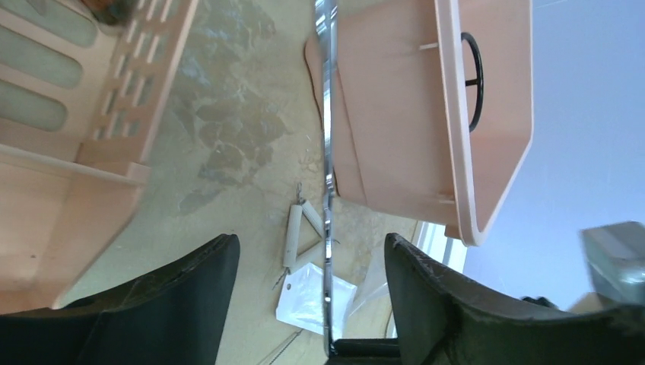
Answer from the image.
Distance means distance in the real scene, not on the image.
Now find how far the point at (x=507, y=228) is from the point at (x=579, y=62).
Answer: 12.5 inches
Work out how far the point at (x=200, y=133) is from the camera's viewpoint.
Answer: 9.0 inches
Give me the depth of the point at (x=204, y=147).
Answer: 9.1 inches
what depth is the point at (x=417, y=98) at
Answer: 9.1 inches
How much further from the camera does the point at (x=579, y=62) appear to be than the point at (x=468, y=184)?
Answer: 13.1 inches
